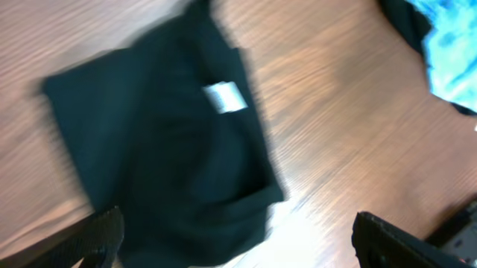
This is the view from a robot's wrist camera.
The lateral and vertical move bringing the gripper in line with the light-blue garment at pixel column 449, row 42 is 28cm to the right and 4cm up.
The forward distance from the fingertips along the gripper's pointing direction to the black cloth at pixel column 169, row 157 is 16cm.
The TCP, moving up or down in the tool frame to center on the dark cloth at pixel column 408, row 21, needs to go 7cm up.
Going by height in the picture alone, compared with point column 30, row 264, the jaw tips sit higher.
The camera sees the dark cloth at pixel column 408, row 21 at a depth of 31cm.
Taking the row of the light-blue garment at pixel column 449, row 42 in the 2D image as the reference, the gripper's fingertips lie below it.
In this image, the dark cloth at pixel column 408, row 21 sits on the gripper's right.
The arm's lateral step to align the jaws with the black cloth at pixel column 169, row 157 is 8cm to the left.
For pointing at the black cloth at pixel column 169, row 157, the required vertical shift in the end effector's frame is down.
